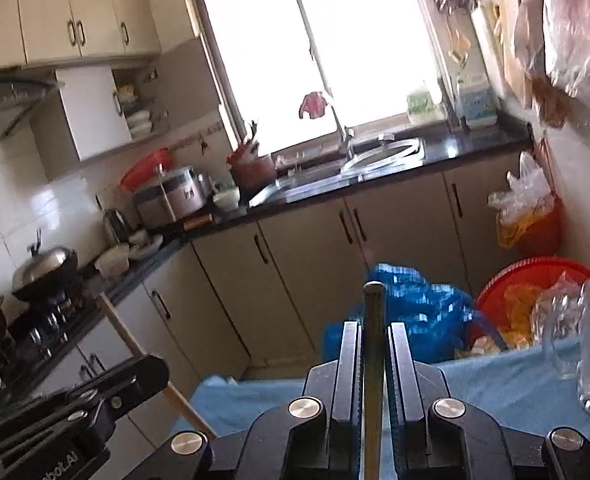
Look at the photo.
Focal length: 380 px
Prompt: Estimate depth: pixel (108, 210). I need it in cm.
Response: 176.4 centimeters.

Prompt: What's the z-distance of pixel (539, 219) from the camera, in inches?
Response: 36.6 inches.

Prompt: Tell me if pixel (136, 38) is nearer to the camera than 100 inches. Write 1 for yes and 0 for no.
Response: 1

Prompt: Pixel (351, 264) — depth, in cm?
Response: 146.0 centimeters.

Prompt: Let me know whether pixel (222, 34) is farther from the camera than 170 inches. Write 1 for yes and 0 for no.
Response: 0

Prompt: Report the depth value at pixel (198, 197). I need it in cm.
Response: 168.7 centimeters.

